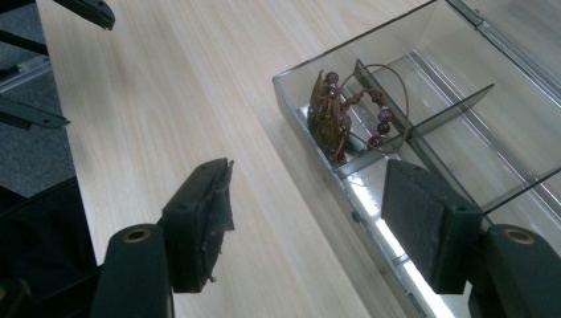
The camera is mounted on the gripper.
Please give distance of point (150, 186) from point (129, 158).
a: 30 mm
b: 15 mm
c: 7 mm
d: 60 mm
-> a
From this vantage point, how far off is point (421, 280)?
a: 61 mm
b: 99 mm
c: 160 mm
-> c
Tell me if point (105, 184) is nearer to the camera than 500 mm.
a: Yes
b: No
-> a
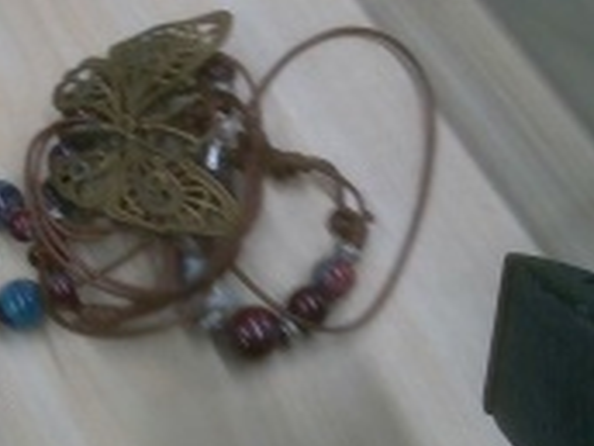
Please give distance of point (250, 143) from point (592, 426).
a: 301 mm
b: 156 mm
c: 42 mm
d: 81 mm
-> d
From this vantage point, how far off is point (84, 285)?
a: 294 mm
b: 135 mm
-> b
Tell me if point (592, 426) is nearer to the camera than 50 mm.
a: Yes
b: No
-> b
